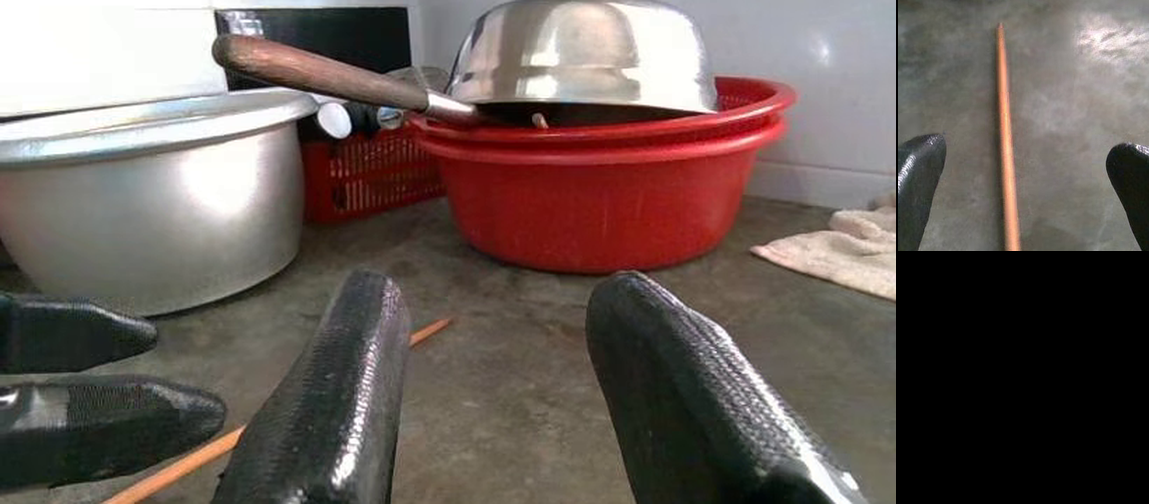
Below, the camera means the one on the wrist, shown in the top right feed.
Question: How much extra distance from the camera does the point at (1086, 75) have compared with the point at (1115, 147)?
Answer: ~118 millimeters

Question: How much extra distance from the camera does the chopstick near (1004, 144) have compared with the point at (926, 162)?
Answer: ~93 millimeters

Question: How much extra distance from the camera does the point at (1112, 20) have compared with the point at (989, 69)?
Answer: ~51 millimeters

Question: How much extra distance from the camera does the point at (913, 18) have compared with the point at (904, 227)?
Answer: ~198 millimeters

